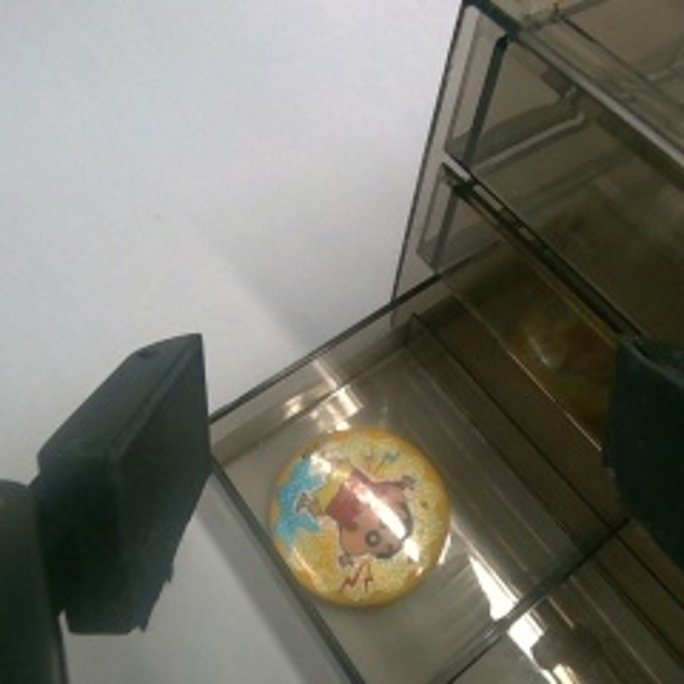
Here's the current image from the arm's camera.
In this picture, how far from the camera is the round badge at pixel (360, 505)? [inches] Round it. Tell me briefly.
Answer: Measured from the camera, the round badge at pixel (360, 505) is 6 inches away.
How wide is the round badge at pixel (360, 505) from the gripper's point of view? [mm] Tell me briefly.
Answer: The round badge at pixel (360, 505) has a width of 41 millimetres.
